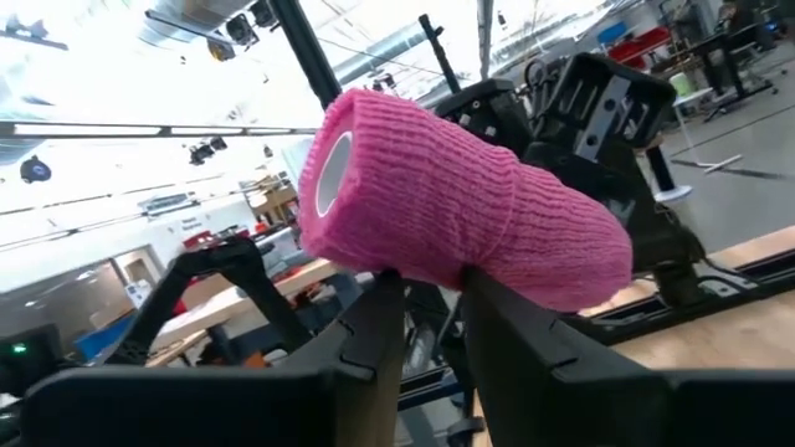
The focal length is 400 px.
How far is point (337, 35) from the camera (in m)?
4.738
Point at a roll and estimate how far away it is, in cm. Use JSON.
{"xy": [426, 204], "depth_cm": 9.7}
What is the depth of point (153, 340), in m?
0.576
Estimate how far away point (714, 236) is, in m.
2.418
